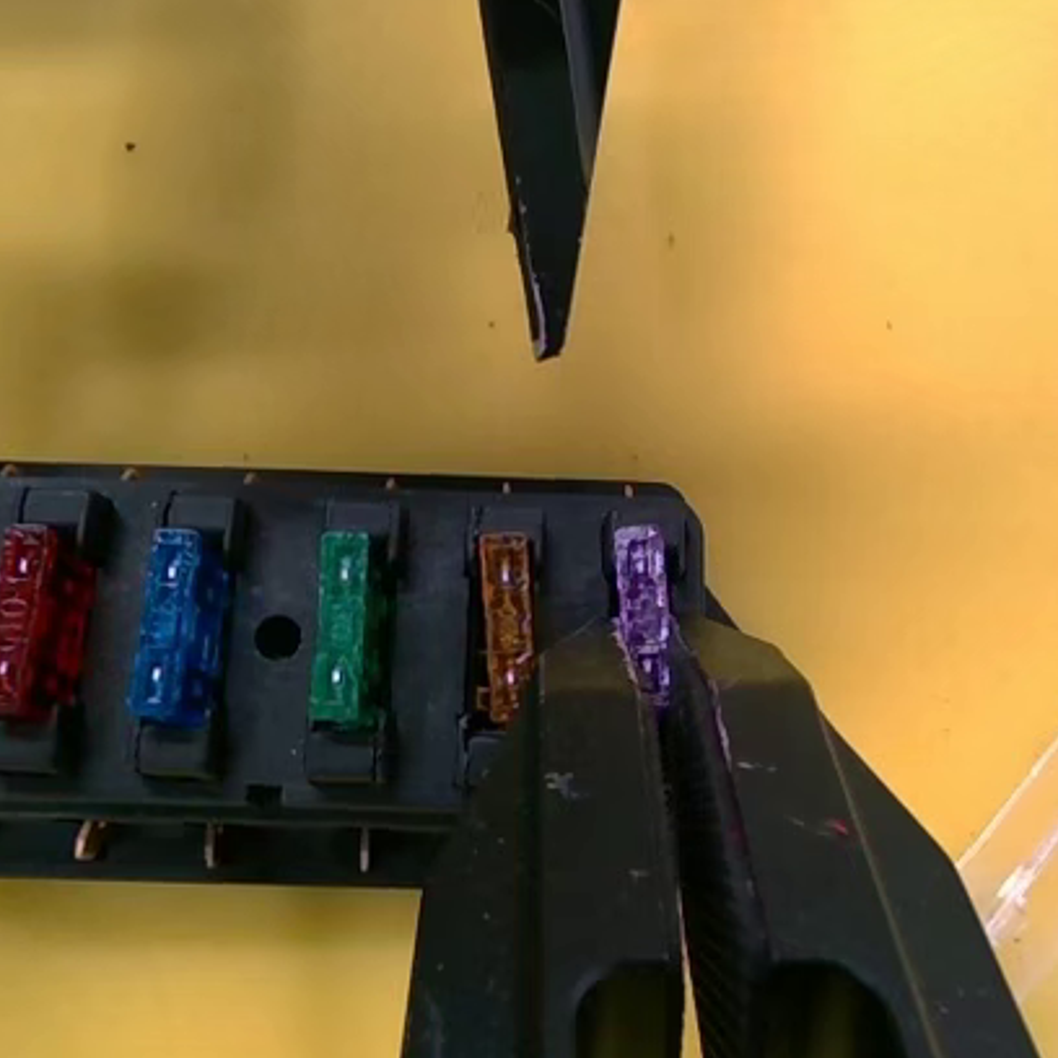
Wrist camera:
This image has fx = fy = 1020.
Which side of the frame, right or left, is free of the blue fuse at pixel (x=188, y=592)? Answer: Right
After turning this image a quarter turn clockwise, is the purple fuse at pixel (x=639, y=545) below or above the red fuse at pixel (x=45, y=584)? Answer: Below
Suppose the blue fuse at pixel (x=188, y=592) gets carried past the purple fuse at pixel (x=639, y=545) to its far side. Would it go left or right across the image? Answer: Right
